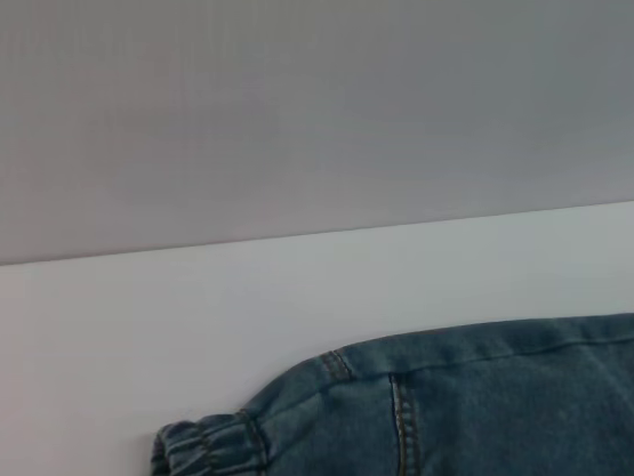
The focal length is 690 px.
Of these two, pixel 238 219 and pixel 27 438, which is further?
pixel 238 219

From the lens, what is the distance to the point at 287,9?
1.026ft

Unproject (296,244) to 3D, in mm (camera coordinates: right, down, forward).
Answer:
(-13, 4, 432)

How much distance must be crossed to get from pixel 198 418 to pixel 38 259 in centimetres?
14.0

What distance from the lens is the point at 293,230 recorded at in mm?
433

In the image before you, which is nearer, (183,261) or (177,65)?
(177,65)

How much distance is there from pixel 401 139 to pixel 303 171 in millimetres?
58

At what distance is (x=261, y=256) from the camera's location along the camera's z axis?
0.42 m

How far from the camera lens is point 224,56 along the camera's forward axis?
1.061ft

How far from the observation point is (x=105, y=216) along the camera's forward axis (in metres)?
0.39

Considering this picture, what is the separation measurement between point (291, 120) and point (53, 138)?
118 mm

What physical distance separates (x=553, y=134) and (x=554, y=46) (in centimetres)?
6.8

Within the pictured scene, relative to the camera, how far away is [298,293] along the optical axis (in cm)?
40.6

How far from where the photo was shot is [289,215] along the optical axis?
421 mm

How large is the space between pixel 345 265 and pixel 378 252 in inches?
0.97

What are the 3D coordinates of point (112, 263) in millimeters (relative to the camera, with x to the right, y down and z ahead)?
(-119, 15, 405)

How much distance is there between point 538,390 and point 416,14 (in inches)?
8.15

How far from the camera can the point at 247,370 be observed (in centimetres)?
36.5

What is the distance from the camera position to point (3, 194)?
35.8cm

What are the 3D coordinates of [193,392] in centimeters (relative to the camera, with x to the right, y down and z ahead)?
(-6.3, 7.8, 35.2)
